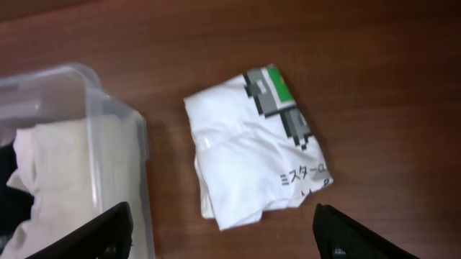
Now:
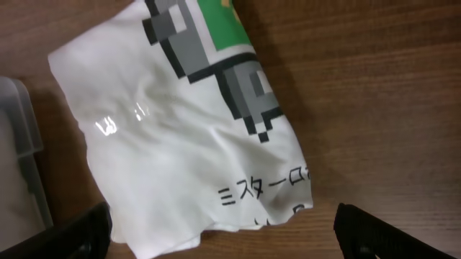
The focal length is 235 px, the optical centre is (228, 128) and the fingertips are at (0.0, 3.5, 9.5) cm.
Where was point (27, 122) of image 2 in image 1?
[144, 140]
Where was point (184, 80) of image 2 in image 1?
[262, 115]
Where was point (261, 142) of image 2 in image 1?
[302, 149]
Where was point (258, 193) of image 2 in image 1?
[304, 175]
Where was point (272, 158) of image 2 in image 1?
[309, 157]
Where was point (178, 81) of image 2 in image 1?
[259, 116]
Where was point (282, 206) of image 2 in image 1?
[317, 180]
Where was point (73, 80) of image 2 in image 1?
[199, 112]
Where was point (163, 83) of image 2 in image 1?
[250, 117]
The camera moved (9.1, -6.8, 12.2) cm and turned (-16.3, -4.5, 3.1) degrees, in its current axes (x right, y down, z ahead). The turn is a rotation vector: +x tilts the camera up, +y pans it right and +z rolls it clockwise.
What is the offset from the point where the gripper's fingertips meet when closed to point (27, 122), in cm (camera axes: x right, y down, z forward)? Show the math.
Same point in image 1: (144, 140)
Lens distortion: small
With the camera's turn undone = (144, 140) rotated by (16.3, 4.5, -3.1) degrees = (162, 77)
Disparity in x = 162 - 27 = 135 px
Pixels from centre = 162 - 228 = -66 px
Depth = (focal length * move right - pixels from centre * move ahead) / disparity = (235 * 9.1 - (-66) * 12.2) / 135 = (2138.5 - (-805.2)) / 135 = 2943.7 / 135 = 21.8 cm
Right of the camera: about -19.0 cm
Down from the camera: about -0.6 cm
Offset = (right, down, depth) - fingertips = (-19.0, -0.6, 21.8) - (0.0, 3.5, 9.5) = (-19.0, -4.1, 12.3) cm
Would closing now pinch that exact spot? no
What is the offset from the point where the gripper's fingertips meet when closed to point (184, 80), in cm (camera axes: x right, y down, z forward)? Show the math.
Same point in image 1: (262, 115)
Lens distortion: small
With the camera's turn undone = (262, 115) rotated by (16.3, 4.5, -3.1) degrees = (281, 42)
Disparity in x = 281 - 184 = 97 px
Pixels from centre = 281 - 228 = 53 px
Depth = (focal length * move right - pixels from centre * move ahead) / disparity = (235 * 9.1 - 53 * 12.2) / 97 = (2138.5 - 646.6) / 97 = 1491.9 / 97 = 15.4 cm
Right of the camera = (x - centre x) * depth / focal length = (184 - 228) * 15.4 / 235 = -2.9 cm
Down from the camera = (y - centre y) * depth / focal length = (80 - 128) * 15.4 / 235 = -3.1 cm
Offset = (right, down, depth) - fingertips = (-2.9, -3.1, 15.4) - (0.0, 3.5, 9.5) = (-2.9, -6.6, 5.9) cm
Would closing now pinch that exact spot? no
